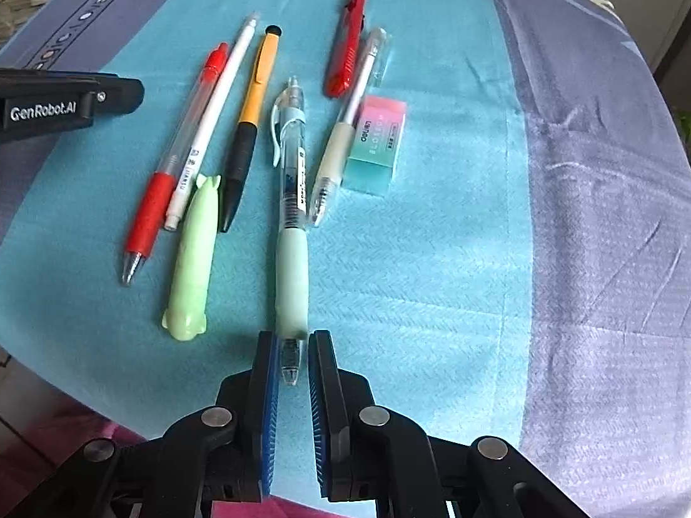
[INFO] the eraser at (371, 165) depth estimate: 0.15 m
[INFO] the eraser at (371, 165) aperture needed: 0.02 m
